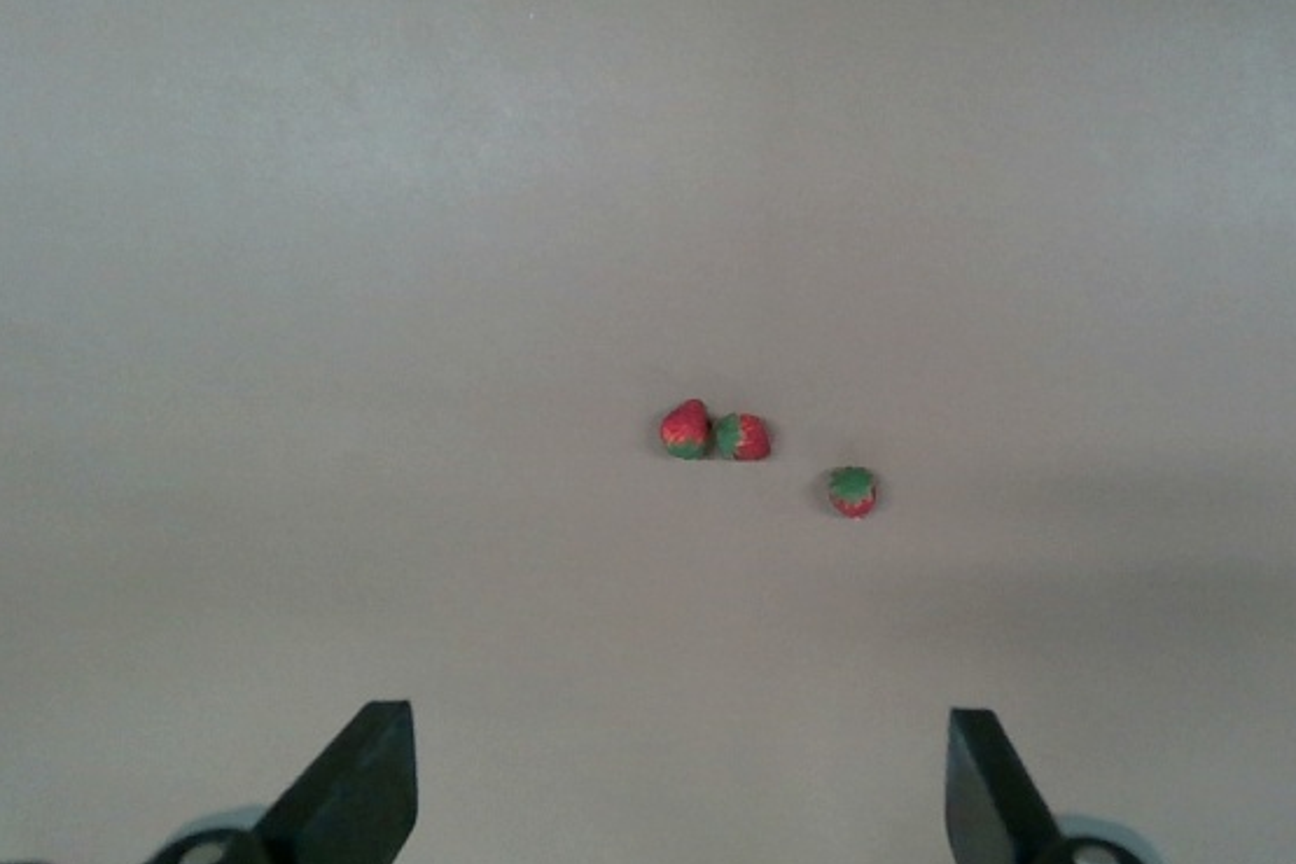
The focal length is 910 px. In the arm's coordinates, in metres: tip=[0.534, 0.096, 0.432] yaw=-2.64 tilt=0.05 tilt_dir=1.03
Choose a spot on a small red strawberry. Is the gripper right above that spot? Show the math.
Small red strawberry: at (739, 433)
Spot straight below the gripper: (752, 395)
Gap right in the image ~ -0.008 m
Gap up in the image ~ -0.021 m
Image right, in the arm's axes = (cos(yaw), sin(yaw)) = (cos(-2.64), sin(-2.64)) = (-0.877, -0.481)
Image up, in the arm's axes = (-sin(yaw), cos(yaw)) = (0.481, -0.877)
Move = gap right * image right + gap up * image up = -0.008 * (-0.877, -0.481) + (-0.021) * (0.481, -0.877) = (-0.003, 0.022) m
Goal = tip + move = (0.534, 0.096) + (-0.003, 0.022) = (0.531, 0.118) m
Length of the move = sqrt((-0.003)**2 + 0.022**2) = 0.022 m
Lined up (within 0.02 m)? 0.022 >= 0.02, so no
